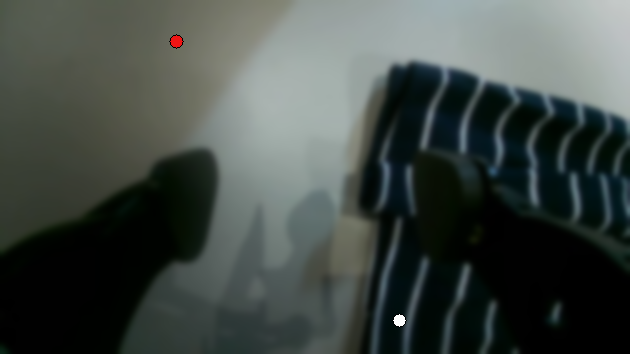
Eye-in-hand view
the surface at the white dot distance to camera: 0.173 m
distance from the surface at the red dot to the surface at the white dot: 0.242 m
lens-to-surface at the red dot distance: 0.185 m
